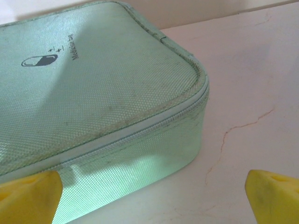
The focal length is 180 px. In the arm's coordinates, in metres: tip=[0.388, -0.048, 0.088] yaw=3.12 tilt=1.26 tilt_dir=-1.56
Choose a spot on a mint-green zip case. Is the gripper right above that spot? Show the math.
Mint-green zip case: at (93, 84)
Where the gripper would land: (161, 223)
Offset right in the picture ≈ -0.040 m
Offset up in the picture ≈ 0.064 m
Picture right, in the arm's axes = (cos(yaw), sin(yaw)) = (cos(3.12), sin(3.12)) = (-1.000, 0.022)
Picture up, in the arm's axes = (-sin(yaw), cos(yaw)) = (-0.022, -1.000)
Move = offset right × picture right + offset up × picture up = -0.040 × (-1.000, 0.022) + 0.064 × (-0.022, -1.000) = (0.039, -0.065) m
Goal = tip + move = (0.388, -0.048) + (0.039, -0.065) = (0.427, -0.113) m
Length of the move = √(0.039² + (-0.065)²) = 0.076 m
Lined up (within 0.02 m)? 0.076 ≥ 0.02, so no
